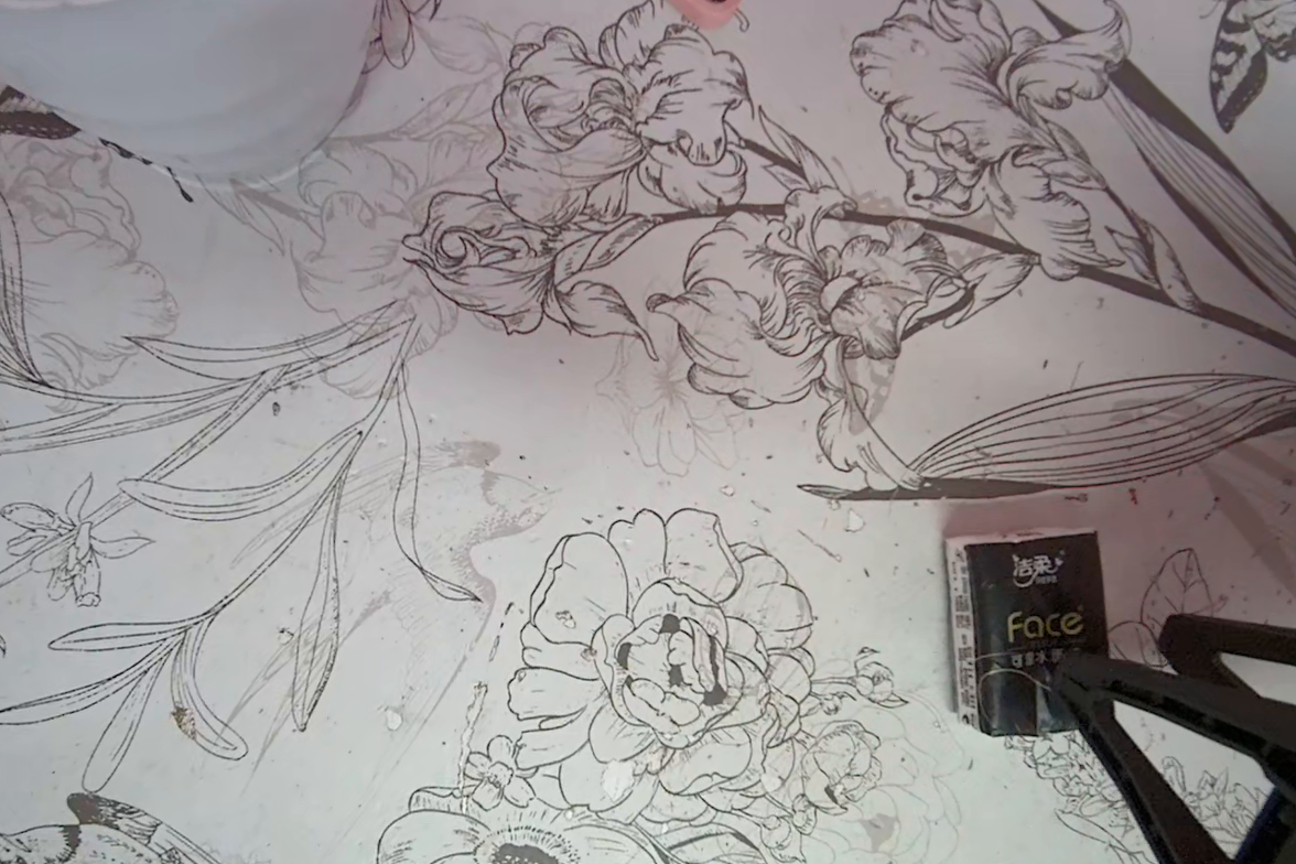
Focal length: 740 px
how wide is the black packet seen at (1024, 583), more than 3 centimetres?
Yes.
Give me the depth of the black packet seen at (1024, 583). (in cm)
25.0 centimetres.
